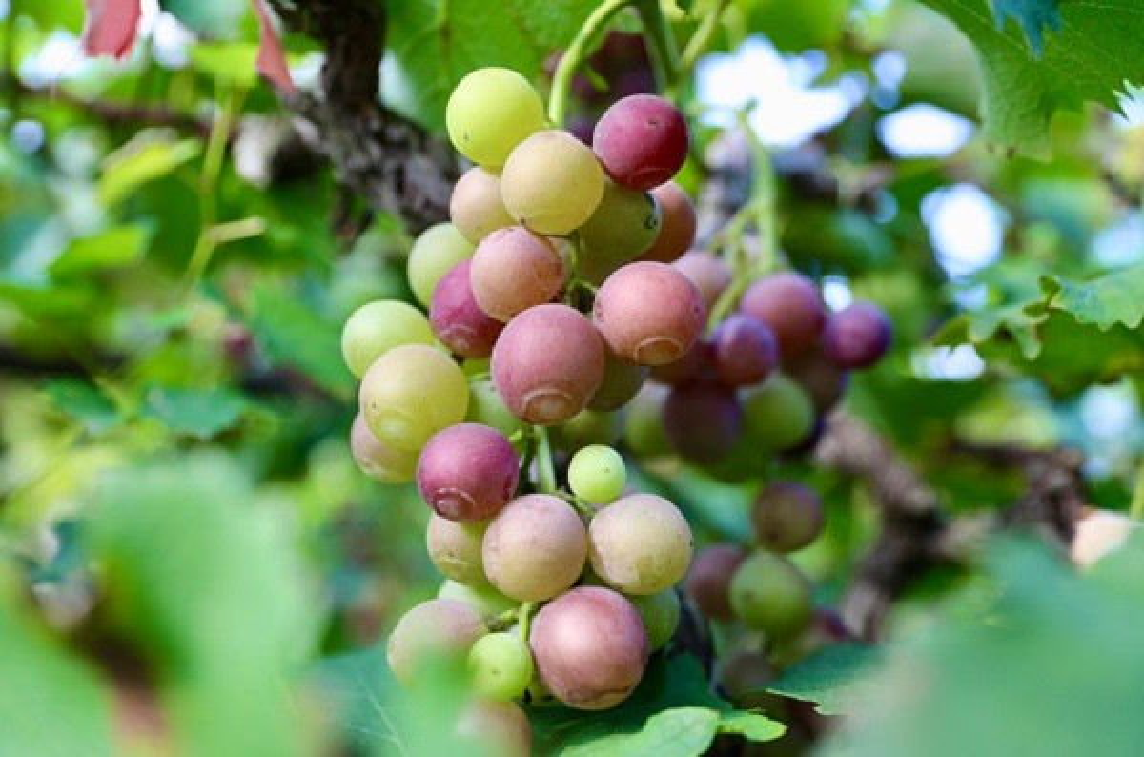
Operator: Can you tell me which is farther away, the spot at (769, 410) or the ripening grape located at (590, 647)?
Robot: The spot at (769, 410), it's more distant.
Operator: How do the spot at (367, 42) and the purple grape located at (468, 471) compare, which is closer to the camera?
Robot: That's the purple grape located at (468, 471).
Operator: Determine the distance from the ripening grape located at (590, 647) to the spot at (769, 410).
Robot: My estimate is 12.7 cm.
